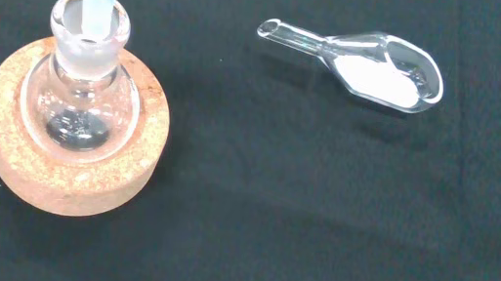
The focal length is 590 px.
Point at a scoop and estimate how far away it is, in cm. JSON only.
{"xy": [380, 67], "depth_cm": 33.2}
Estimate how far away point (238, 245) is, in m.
0.284
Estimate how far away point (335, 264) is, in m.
0.293
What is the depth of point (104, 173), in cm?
25.1
